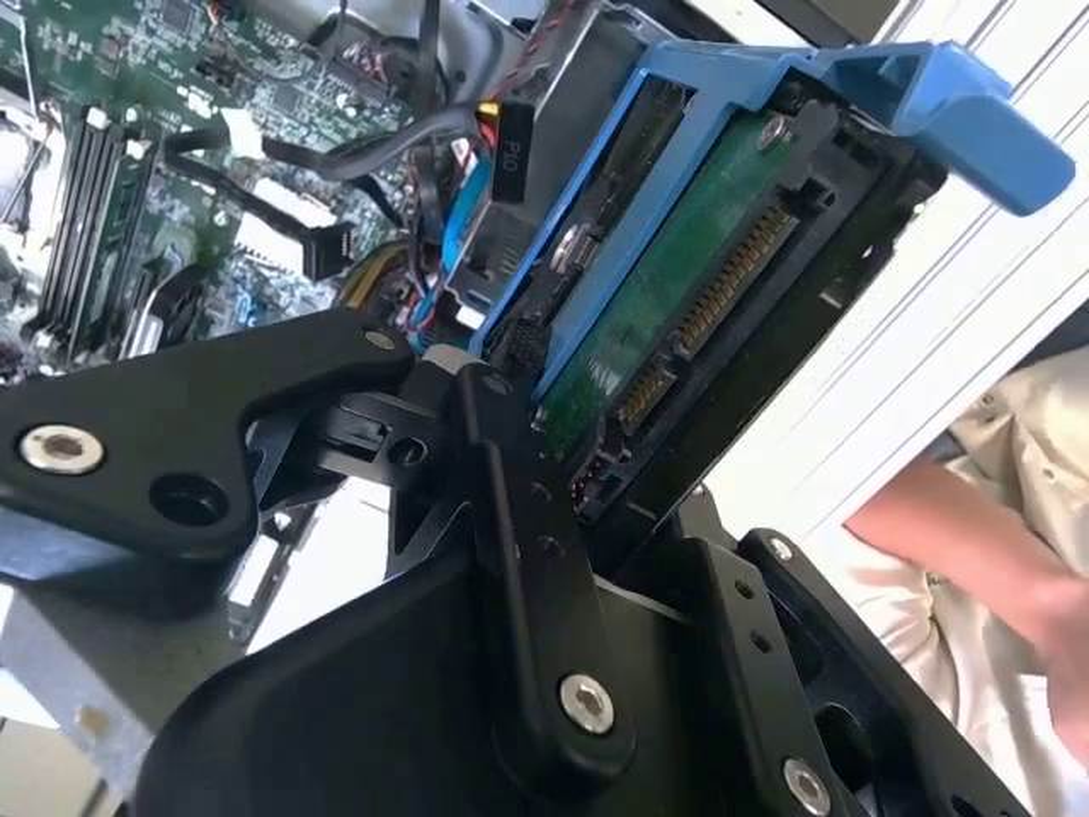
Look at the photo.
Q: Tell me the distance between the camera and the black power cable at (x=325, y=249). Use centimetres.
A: 19.1
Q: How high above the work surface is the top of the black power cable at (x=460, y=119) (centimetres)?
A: 21.1
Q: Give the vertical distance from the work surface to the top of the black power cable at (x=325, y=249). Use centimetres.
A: 20.0
